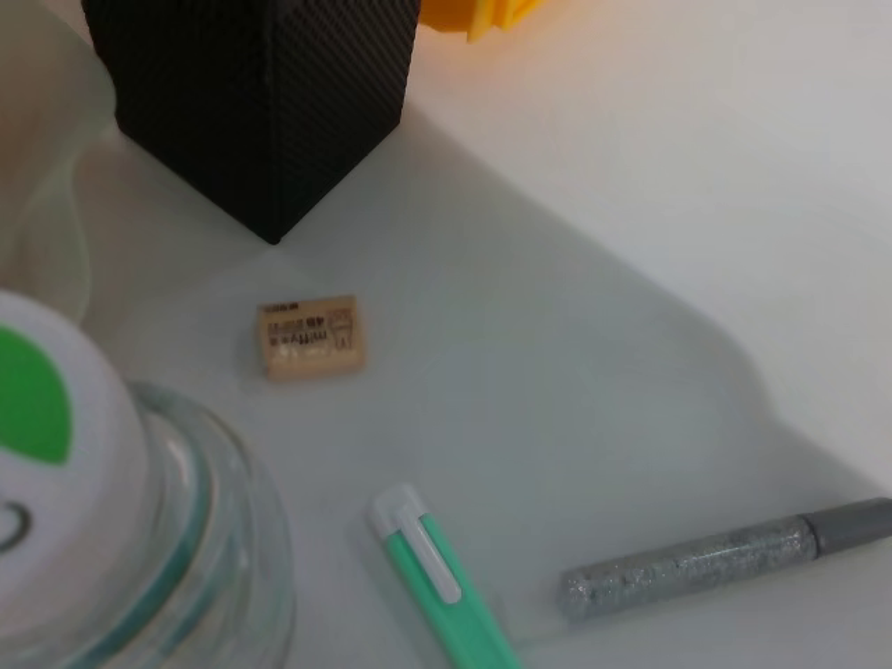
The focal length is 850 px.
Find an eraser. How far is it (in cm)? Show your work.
Position in the image: (311, 337)
Endpoints: (260, 344), (361, 333)
Size in the image = sqrt((361 - 260)^2 + (344 - 333)^2) = 102 px
True size: about 3.1 cm
Depth = focal length * true size / size in the image = 850 * 3.1 / 102 = 25.8 cm
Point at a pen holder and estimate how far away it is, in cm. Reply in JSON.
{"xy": [261, 98], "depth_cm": 22.2}
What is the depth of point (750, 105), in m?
0.35
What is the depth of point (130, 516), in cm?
8.9
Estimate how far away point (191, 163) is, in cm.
27.9
